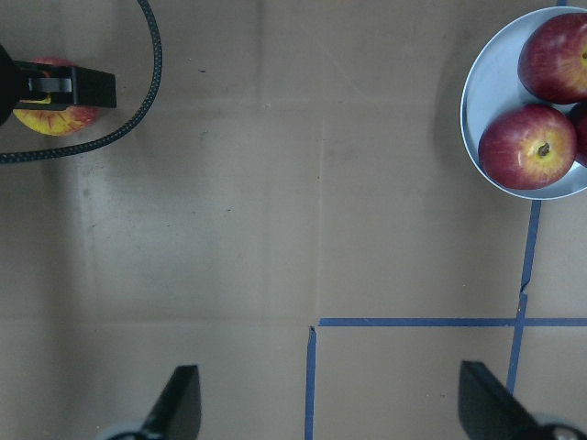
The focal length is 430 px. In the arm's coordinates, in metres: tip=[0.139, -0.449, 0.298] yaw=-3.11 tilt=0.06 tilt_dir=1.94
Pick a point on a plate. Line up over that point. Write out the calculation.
Plate: at (493, 91)
Going straight down, the gripper lands at: (303, 231)
Error right in the picture ≈ 0.192 m
Error up in the picture ≈ 0.140 m
Picture right, in the arm's axes = (cos(yaw), sin(yaw)) = (cos(-3.11), sin(-3.11)) = (-1.000, -0.032)
Picture up, in the arm's axes = (-sin(yaw), cos(yaw)) = (0.032, -1.000)
Move = error right · picture right + error up · picture up = 0.192 · (-1.000, -0.032) + 0.140 · (0.032, -1.000) = (-0.188, -0.146) m
Goal = tip + move = (0.139, -0.449) + (-0.188, -0.146) = (-0.049, -0.595) m
Length of the move = √((-0.188)² + (-0.146)²) = 0.238 m
Lined up before the move (within 0.02 m)? 0.238 ≥ 0.02, so no
